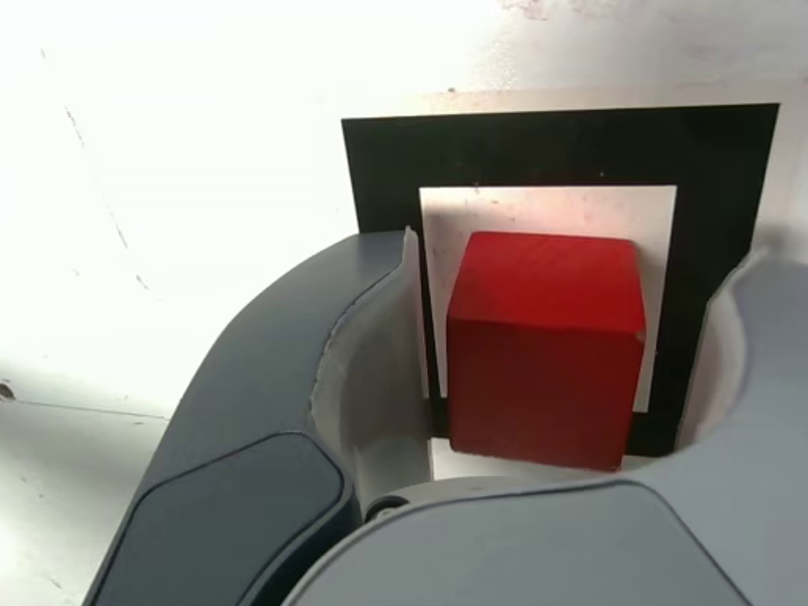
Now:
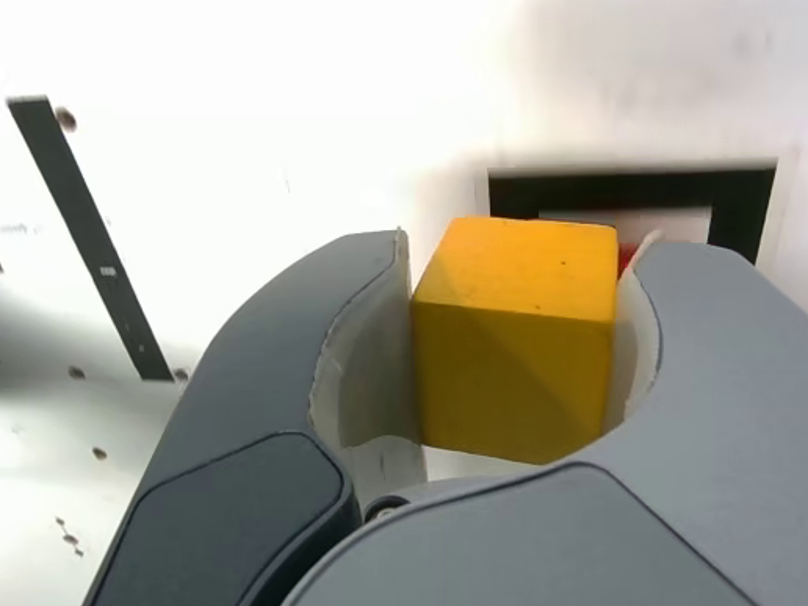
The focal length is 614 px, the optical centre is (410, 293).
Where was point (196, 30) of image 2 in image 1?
out of view
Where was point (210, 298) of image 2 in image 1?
[17, 292]
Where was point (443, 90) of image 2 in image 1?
out of view
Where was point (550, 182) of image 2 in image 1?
[430, 133]
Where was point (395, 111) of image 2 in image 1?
[200, 21]
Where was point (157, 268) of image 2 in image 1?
out of view
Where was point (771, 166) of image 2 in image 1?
[769, 109]
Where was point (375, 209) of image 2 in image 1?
[195, 171]
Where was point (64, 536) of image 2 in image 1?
out of view
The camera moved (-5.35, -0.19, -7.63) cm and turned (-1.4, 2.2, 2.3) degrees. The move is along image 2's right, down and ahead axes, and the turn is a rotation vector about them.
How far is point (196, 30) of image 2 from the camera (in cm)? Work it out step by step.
Same point in image 1: out of view, so can't triangulate
Depth by eye ≈ 21.5 cm
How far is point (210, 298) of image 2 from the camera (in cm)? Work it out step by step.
Same point in image 1: (17, 292)
Lens distortion: small
With the camera's turn undone = (17, 292) rotated by (1.4, -2.2, -2.3) degrees = (-17, 293)
Disparity in x = -17 − 210 = -227 px
Pixels from centre = -17 − 410 = -427 px
Depth = (focal length × move right − pixels from centre × move ahead) / disparity = (614 × (-5.35) − (-427) × (-7.63)) / (-227) = (-3284.9 − 3258.01) / (-227) = -6542.91 / (-227) = 28.8 cm
